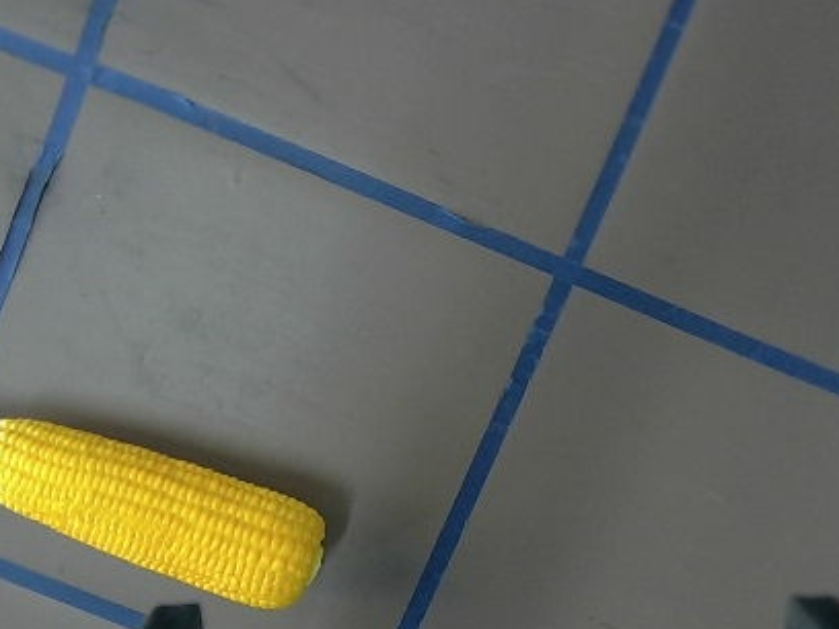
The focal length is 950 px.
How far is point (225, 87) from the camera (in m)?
0.43
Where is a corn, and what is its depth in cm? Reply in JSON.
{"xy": [216, 533], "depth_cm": 41.0}
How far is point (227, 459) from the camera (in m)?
0.45
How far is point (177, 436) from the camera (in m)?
0.45
